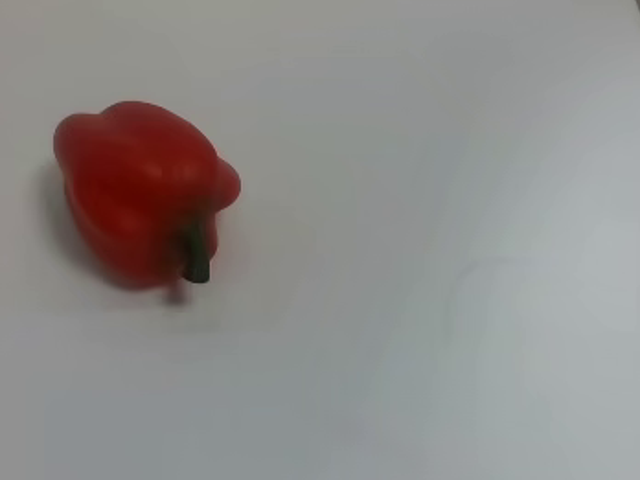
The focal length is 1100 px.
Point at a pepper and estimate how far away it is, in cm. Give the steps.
Location: (149, 184)
Opposite edges: (131, 102), (176, 282)
Size in the image = sqrt((176 - 131)^2 + (282 - 102)^2) = 186 px
Actual size ≈ 7.2 cm
Depth = focal length * actual size / size in the image = 1100 * 7.2 / 186 = 42.6 cm
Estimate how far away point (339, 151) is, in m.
0.482
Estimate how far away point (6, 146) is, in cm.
48.0
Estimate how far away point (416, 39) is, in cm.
53.0
